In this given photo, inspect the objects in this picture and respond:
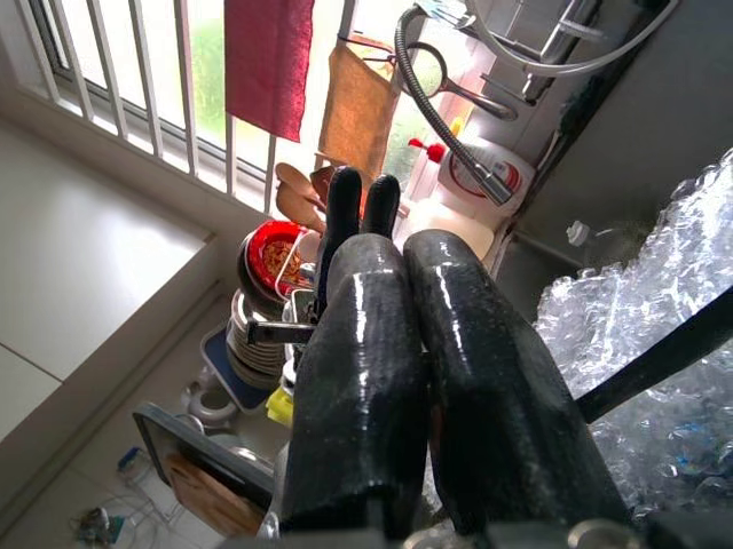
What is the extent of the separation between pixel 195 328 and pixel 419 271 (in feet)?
4.095

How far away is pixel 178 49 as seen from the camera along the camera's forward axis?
84.7 cm

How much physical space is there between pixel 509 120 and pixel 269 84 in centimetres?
40.7

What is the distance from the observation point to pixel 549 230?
0.630m

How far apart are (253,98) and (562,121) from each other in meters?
0.531

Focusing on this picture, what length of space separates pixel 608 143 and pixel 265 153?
2.177 ft

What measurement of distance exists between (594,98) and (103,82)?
3.422 ft

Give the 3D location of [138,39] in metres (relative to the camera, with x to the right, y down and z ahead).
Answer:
(-0.448, -0.439, 0.872)

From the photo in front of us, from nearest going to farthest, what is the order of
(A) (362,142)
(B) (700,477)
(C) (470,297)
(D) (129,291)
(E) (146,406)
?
(C) (470,297) → (B) (700,477) → (E) (146,406) → (A) (362,142) → (D) (129,291)

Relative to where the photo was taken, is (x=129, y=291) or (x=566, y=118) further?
(x=129, y=291)

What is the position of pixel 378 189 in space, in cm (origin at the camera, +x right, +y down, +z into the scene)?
(0.6, -3.8, 22.7)

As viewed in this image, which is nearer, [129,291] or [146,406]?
[146,406]

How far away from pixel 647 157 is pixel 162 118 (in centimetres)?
96.1

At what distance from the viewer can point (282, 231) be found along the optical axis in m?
0.885

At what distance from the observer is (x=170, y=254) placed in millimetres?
1044

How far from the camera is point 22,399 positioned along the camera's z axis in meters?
0.816

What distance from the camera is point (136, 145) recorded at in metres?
1.028

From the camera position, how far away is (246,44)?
0.737 metres

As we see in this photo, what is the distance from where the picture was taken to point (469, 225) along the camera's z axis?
75.4cm

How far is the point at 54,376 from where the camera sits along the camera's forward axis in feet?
2.779

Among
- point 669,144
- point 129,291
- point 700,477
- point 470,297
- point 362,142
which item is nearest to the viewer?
point 470,297

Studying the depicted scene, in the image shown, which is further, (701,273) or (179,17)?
(179,17)

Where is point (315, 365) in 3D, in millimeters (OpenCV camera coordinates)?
(-7, 14, 62)
